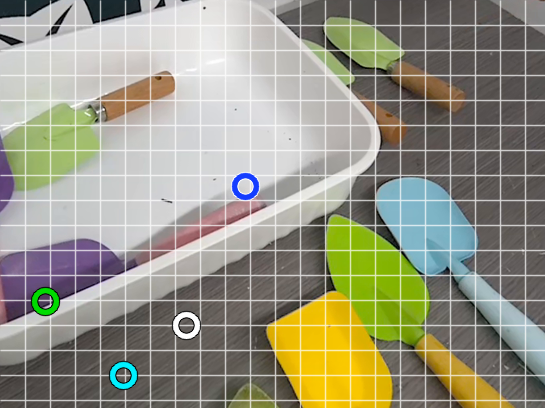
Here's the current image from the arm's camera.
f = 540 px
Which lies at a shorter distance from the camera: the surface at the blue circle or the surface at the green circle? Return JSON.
{"estimate": "surface at the green circle"}
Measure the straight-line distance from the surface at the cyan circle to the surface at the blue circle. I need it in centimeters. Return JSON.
{"estimate_cm": 18.4}
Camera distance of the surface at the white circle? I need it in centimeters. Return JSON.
{"estimate_cm": 39.4}
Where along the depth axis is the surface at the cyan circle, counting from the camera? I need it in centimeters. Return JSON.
{"estimate_cm": 36.4}
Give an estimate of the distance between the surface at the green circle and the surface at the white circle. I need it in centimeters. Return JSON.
{"estimate_cm": 10.2}
